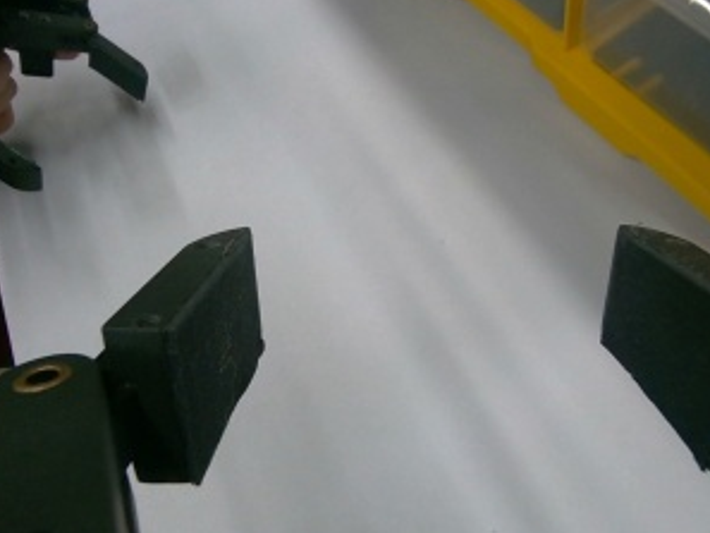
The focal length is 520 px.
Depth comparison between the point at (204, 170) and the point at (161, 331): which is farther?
The point at (204, 170)
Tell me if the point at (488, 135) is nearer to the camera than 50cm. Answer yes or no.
Yes
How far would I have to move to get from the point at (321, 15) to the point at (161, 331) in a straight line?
Roughly 35.6cm
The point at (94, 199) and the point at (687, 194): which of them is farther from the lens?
The point at (94, 199)
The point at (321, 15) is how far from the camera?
Roughly 37.3cm
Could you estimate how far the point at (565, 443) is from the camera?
Roughly 21.4cm
